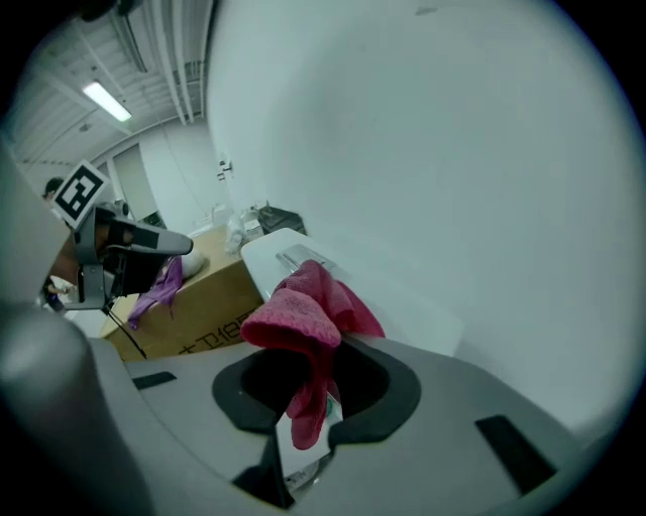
the tank located at column 293, row 250 z-depth - 25.2 cm.
the pink cloth located at column 304, row 313 distance from viewpoint - 8.6 cm.
the surface at column 448, row 229 depth (from camera) - 16.7 cm.
distant one of the surface at column 397, row 151, the surface at column 455, row 177 - The surface at column 397, row 151.
3D dist the pink cloth located at column 304, row 313 to the tank located at column 293, row 250 - 17.5 cm.
depth of the surface at column 390, row 166 - 19.8 cm.
the surface at column 241, row 279 depth - 43.2 cm.
the surface at column 255, row 185 distance from viewpoint - 78.9 cm.
